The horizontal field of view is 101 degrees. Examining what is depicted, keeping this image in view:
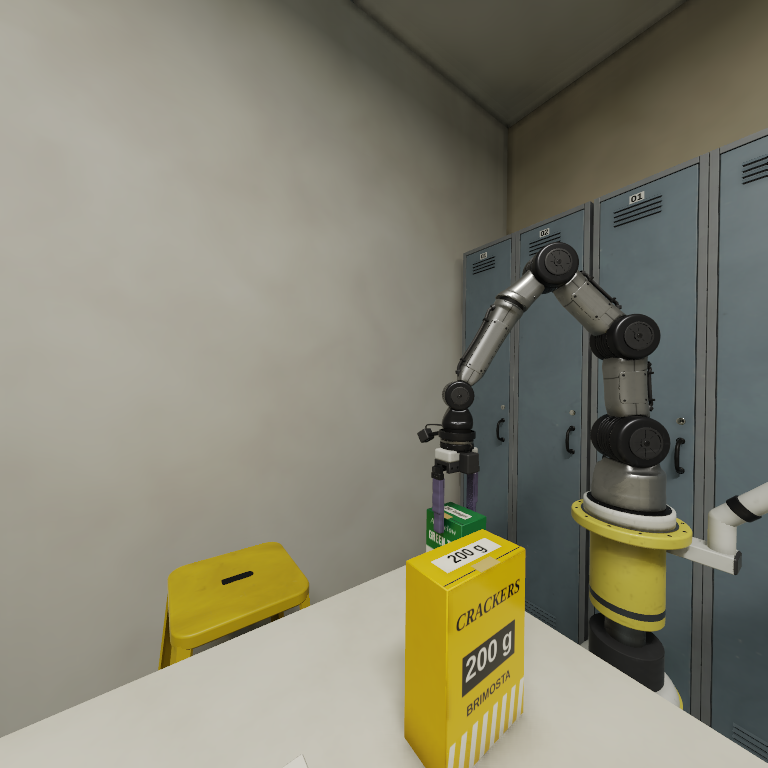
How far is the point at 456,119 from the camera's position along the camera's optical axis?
169.0cm

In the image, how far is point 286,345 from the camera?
1.170 m

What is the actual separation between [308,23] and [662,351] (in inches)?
68.51

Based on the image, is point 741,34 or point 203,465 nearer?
point 203,465

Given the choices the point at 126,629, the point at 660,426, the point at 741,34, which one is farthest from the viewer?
the point at 741,34

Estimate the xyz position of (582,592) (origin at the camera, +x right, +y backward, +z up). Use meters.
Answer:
(0.744, -1.185, -0.781)

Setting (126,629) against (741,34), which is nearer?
(126,629)

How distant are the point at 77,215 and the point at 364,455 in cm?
118.0

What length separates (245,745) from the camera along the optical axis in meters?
0.329

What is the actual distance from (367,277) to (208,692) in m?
1.303

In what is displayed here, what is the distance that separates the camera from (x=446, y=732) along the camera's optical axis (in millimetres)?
290

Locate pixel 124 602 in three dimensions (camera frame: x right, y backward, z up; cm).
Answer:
(-74.3, -90.5, -62.5)

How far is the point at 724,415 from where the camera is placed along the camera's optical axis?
0.891 meters

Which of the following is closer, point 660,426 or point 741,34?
point 660,426

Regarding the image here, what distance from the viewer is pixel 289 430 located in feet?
3.870

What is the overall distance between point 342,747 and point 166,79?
61.34 inches

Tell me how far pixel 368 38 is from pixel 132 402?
1737 millimetres

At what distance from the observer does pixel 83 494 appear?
0.852 meters

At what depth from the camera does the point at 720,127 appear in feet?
3.998

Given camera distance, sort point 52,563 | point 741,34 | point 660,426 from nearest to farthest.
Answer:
point 660,426 → point 52,563 → point 741,34

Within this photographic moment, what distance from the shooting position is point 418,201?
1.539 metres

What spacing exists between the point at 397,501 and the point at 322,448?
1.581ft

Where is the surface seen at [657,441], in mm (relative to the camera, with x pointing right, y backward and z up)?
(467, -540, -98)
